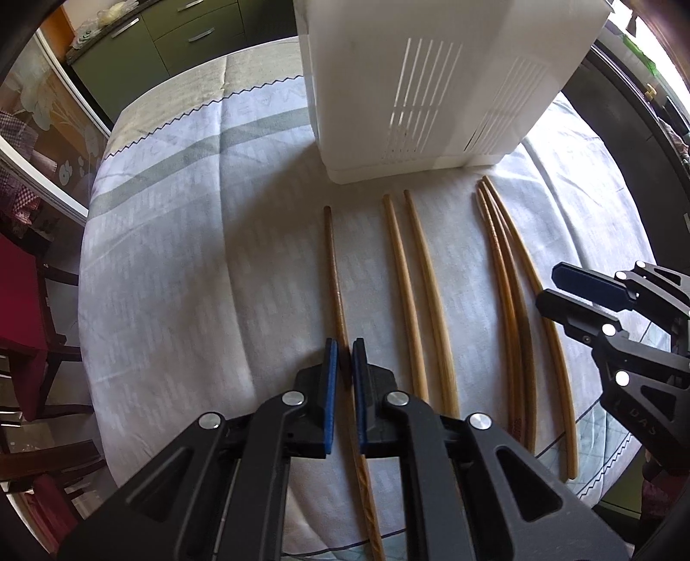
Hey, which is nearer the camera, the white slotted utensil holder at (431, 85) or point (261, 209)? The white slotted utensil holder at (431, 85).
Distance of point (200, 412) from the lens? 11.8 centimeters.
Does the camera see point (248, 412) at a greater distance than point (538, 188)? No.
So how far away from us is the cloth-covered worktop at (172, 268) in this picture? 13.7 centimeters.
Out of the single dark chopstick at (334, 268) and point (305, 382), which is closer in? Point (305, 382).
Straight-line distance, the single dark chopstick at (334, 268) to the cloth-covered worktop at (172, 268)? 9.9 centimeters.
